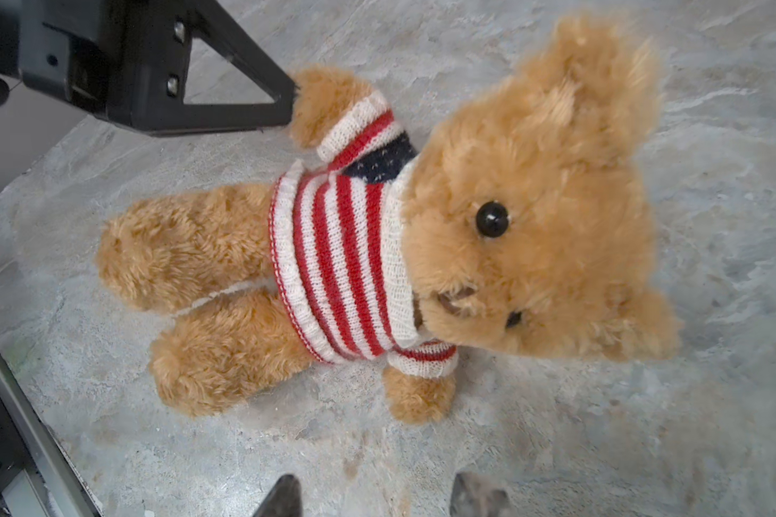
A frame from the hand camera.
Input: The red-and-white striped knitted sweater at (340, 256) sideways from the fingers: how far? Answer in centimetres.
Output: left by 1.1
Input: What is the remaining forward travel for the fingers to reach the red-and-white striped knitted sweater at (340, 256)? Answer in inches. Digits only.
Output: 3.7
